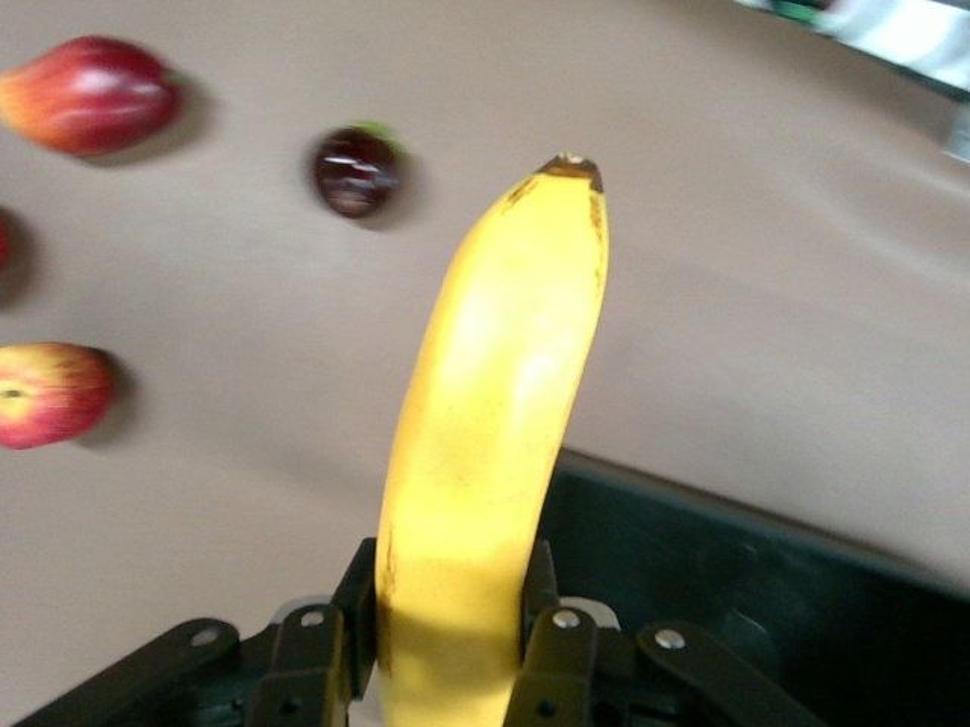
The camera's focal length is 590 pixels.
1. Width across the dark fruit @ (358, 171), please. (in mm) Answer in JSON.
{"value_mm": 59}
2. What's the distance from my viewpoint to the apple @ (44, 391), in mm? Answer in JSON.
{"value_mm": 376}
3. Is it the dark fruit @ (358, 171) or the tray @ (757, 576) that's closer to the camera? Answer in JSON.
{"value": "dark fruit"}
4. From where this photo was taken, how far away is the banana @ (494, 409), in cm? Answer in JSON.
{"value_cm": 12.2}
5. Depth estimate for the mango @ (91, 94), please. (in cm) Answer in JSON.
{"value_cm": 37.2}
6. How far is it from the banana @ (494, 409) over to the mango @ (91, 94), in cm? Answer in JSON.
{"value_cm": 40.2}
